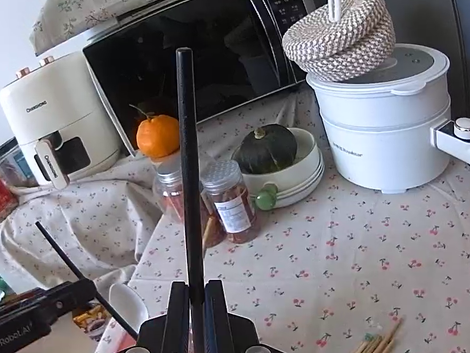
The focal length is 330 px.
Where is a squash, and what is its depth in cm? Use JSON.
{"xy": [268, 150], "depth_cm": 50.5}
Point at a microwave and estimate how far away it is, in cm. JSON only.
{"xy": [233, 22], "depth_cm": 56.0}
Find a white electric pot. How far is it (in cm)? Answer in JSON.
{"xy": [392, 133], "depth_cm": 37.6}
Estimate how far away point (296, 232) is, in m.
0.474
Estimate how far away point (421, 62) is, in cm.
36.1
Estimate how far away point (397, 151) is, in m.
0.391
